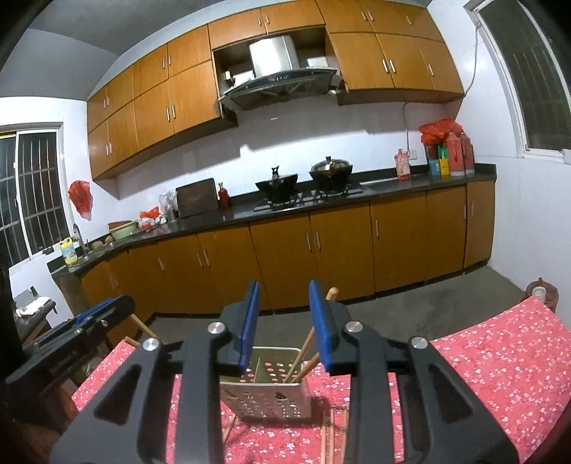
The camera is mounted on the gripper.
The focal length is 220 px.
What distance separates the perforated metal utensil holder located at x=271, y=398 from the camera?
The depth is 22.5 cm.
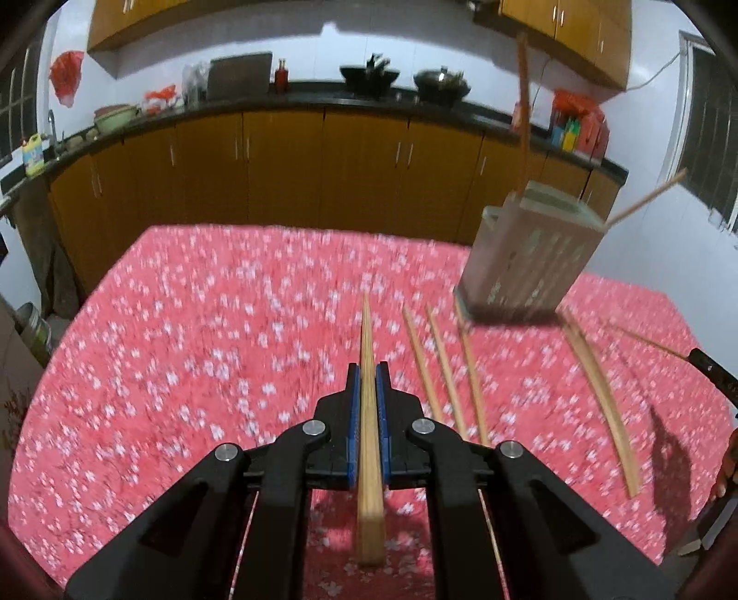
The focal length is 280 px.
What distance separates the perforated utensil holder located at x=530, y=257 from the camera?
The depth is 23.8 cm.
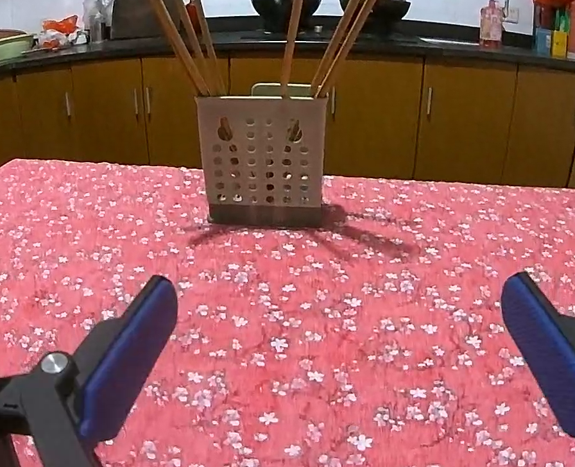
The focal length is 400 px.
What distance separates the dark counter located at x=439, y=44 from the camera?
The depth is 141.9 cm.
